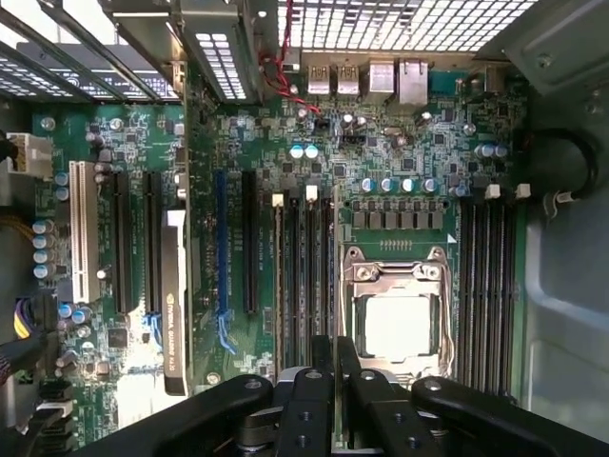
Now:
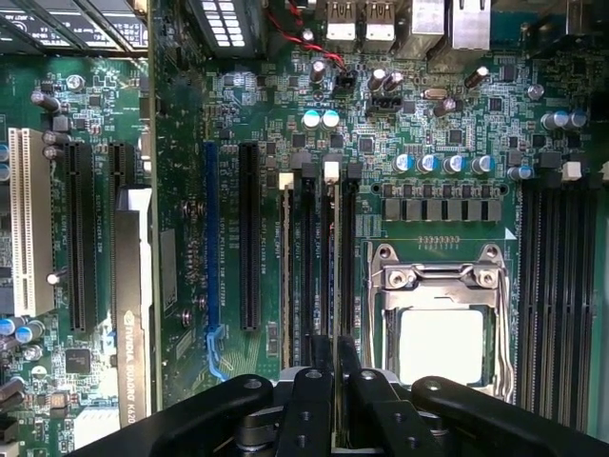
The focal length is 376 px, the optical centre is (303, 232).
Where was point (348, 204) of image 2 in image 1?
[325, 216]
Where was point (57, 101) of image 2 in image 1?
[102, 138]
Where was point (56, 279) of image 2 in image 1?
[104, 274]
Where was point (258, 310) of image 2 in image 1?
[257, 298]
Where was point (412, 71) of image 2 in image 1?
[374, 114]
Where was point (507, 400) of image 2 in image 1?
[449, 366]
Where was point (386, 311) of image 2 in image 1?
[355, 298]
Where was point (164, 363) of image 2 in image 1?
[193, 329]
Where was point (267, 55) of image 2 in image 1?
[263, 102]
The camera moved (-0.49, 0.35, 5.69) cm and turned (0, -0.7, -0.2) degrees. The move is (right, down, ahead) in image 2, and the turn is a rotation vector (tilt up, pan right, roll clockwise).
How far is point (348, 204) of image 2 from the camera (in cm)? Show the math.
Same point in image 1: (325, 216)
Lens distortion: small
With the camera's turn undone = (325, 216) rotated by (0, 0.7, 0.2) degrees = (330, 216)
Parallax in x = 330 - 348 = -18 px
Pixels from centre = 330 - 303 = 27 px
Depth = (focal length × move right - pixels from centre × move ahead) / parallax = (376 × (-0.49) - 27 × 5.69) / (-18) = (-184.24 - 153.63) / (-18) = -337.87 / (-18) = 18.8 cm
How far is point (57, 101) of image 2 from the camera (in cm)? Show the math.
Same point in image 1: (102, 138)
Lens distortion: small
With the camera's turn undone = (102, 138) rotated by (0, 0.7, 0.2) degrees = (108, 138)
Parallax in x = 108 - 57 = 51 px
Pixels from centre = 108 - 303 = -195 px
Depth = (focal length × move right - pixels from centre × move ahead) / parallax = (376 × (-0.49) - (-195) × 5.69) / 51 = (-184.24 - (-1109.55)) / 51 = 925.31 / 51 = 18.1 cm
